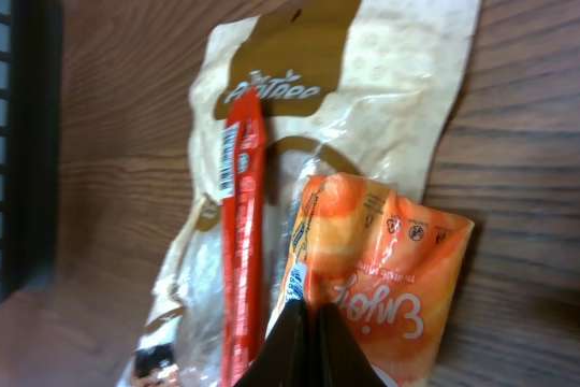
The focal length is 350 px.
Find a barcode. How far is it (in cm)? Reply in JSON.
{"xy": [230, 132], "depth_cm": 14.8}
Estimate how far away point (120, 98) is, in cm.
28.9
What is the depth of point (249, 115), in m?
0.139
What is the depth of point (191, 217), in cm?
20.2
